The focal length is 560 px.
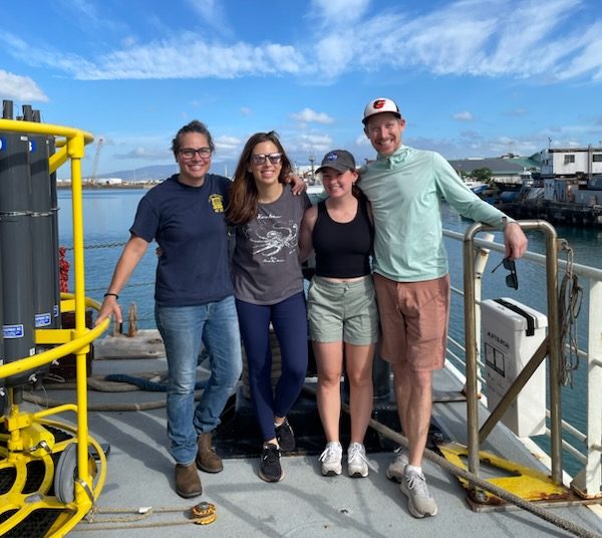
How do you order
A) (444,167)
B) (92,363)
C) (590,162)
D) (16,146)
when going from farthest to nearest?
(590,162)
(92,363)
(444,167)
(16,146)

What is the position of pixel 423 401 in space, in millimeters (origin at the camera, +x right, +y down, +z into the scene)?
(598, 646, 2730)

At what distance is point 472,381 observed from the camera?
268 cm

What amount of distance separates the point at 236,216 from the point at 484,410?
2.23 m

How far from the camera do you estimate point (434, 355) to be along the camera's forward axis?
2717 mm

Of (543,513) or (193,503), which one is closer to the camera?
(543,513)

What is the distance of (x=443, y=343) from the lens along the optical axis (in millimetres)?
2766

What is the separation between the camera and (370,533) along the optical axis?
2457 millimetres

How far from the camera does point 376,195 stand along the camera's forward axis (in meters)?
2.77

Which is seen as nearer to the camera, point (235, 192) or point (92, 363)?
point (235, 192)

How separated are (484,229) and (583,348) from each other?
8532 mm

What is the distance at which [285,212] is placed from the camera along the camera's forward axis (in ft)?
9.39

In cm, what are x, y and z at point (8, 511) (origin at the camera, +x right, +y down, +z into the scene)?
(-133, 110, 255)

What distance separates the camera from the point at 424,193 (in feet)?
8.70

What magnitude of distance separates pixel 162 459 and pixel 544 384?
2130mm

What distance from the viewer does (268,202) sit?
9.41ft

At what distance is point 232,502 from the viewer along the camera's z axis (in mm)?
2717

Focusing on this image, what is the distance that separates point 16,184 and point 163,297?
85cm

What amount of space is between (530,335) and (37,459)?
258 centimetres

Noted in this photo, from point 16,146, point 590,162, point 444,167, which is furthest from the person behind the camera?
point 590,162

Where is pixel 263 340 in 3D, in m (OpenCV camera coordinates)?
(-0.20, 0.37, 2.92)

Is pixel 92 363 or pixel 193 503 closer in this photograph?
pixel 193 503

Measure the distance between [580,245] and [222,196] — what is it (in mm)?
35305
